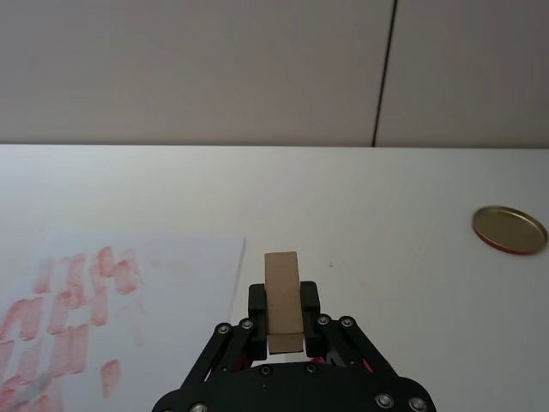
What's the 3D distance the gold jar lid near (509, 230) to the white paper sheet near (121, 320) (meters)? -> approximately 0.387 m
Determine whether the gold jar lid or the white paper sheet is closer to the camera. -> the white paper sheet
